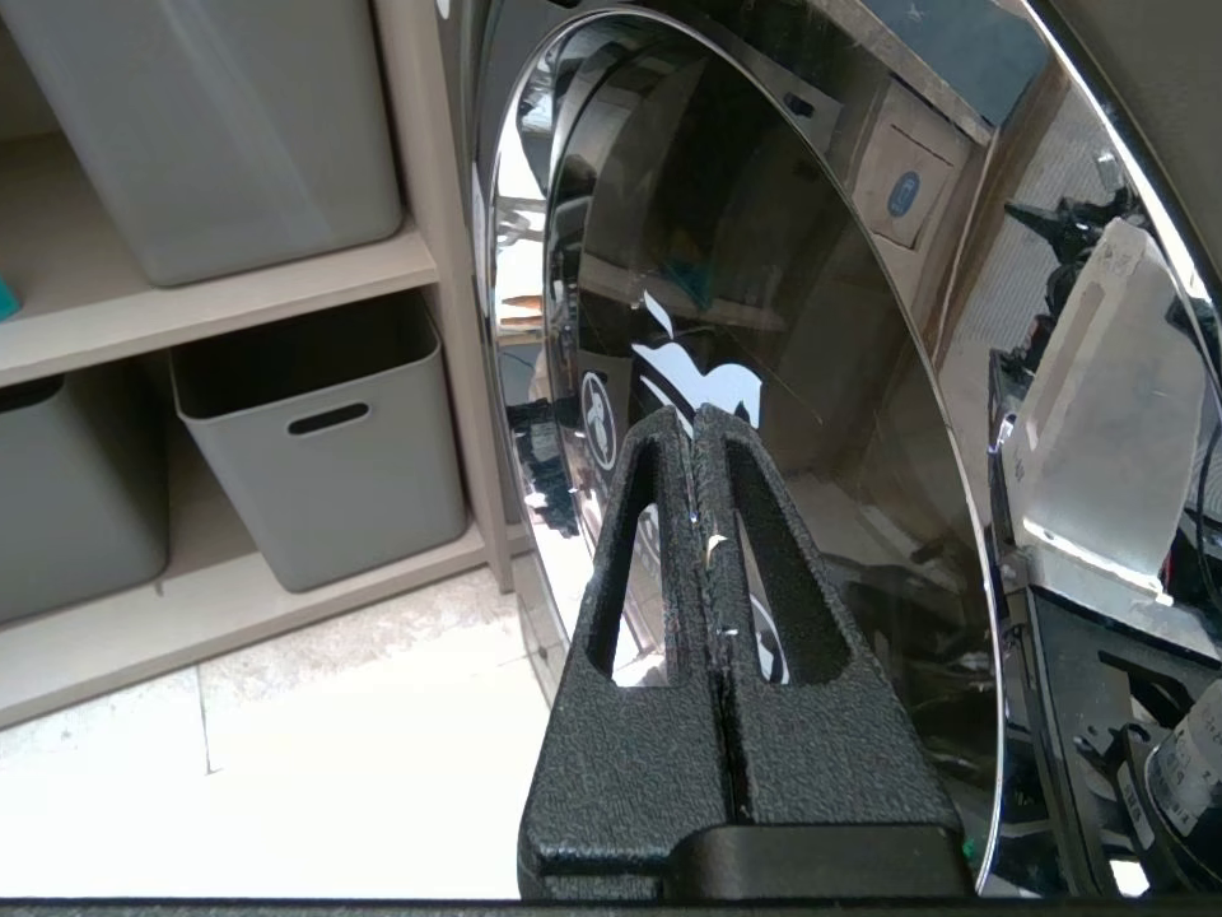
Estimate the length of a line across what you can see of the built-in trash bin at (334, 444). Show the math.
True size ~ 23.6 cm
Edge pixels: (215, 474), (449, 417)
Size in pixels = sqrt((449 - 215)**2 + (474 - 417)**2) = 241 px
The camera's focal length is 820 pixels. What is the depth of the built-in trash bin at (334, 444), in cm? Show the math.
Depth = focal length * true size / size in pixels = 820 * 23.6 / 241 = 80.3 cm
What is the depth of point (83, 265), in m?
0.742
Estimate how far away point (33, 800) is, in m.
0.855
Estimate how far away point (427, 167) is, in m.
0.654
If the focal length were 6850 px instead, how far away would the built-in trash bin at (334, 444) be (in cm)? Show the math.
Depth = focal length * true size / size in pixels = 6850 * 23.6 / 241 = 670.8 cm
